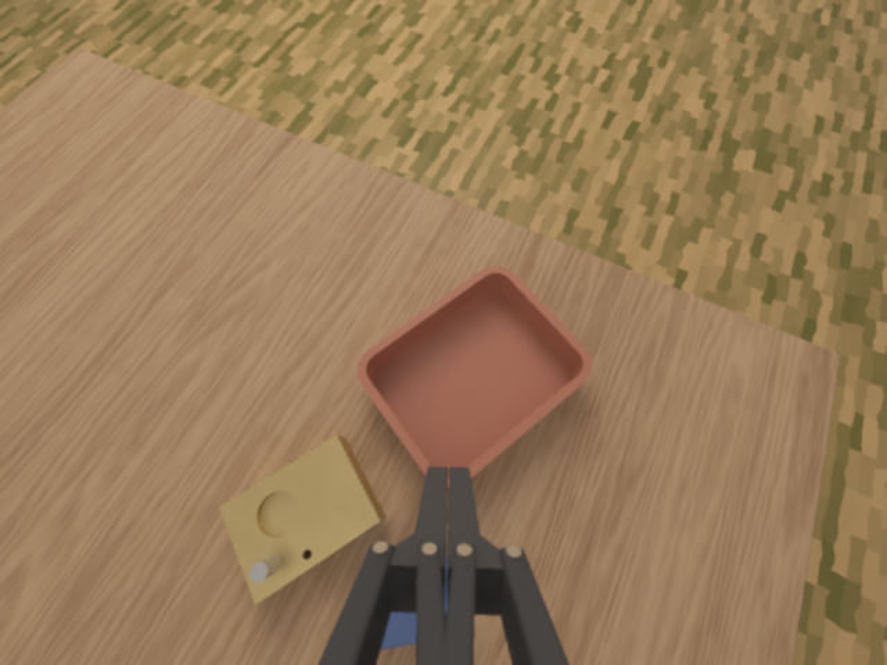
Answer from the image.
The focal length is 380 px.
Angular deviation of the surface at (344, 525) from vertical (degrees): 90
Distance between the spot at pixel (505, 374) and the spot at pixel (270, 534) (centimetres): 24.0
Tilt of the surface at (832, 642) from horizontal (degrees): 0
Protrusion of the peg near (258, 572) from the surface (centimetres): 2.2
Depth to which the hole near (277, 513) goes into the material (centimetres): 0.6
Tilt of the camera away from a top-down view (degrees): 20
